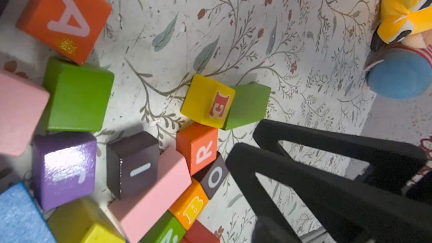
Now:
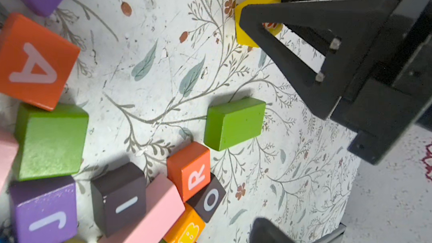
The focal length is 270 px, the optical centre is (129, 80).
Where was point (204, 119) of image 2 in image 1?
hidden
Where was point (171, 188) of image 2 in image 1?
[181, 160]
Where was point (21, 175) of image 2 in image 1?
[49, 126]
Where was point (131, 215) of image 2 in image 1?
[142, 182]
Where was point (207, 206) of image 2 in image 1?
[211, 183]
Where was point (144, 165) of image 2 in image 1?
[156, 136]
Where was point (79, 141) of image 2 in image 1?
[103, 100]
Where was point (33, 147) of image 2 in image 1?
[62, 99]
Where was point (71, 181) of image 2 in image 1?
[93, 138]
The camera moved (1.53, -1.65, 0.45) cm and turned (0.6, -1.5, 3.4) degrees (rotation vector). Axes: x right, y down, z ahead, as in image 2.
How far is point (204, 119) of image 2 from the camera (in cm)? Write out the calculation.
Same point in image 1: hidden, so can't triangulate
Estimated depth ~ 20.8 cm
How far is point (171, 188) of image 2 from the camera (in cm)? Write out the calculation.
Same point in image 1: (181, 160)
Lens distortion: small, but non-square pixels can throw off triangulation
Estimated depth ~ 17.9 cm
